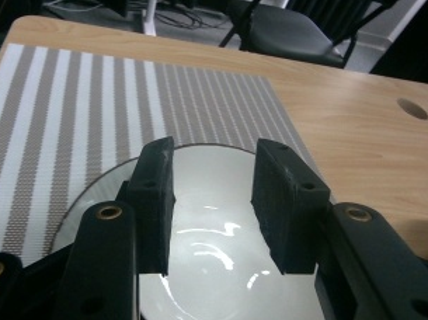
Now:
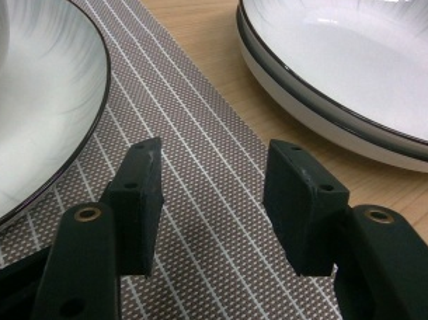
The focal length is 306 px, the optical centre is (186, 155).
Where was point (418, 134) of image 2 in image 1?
out of view
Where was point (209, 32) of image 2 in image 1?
hidden
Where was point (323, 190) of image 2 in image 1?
on the gripper
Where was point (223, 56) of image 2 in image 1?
hidden
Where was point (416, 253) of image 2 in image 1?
on the gripper
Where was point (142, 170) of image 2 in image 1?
on the gripper
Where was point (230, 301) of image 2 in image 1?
out of view
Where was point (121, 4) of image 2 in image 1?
hidden
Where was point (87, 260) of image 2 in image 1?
on the gripper
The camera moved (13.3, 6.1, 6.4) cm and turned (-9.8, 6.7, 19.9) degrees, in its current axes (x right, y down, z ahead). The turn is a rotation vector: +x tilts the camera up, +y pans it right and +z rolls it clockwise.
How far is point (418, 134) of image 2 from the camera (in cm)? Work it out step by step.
Match in image 1: out of view, so can't triangulate
Estimated depth ≈ 16.5 cm
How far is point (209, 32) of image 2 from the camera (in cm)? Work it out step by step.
Match in image 1: hidden, so can't triangulate
Estimated depth ≈ 21.9 cm
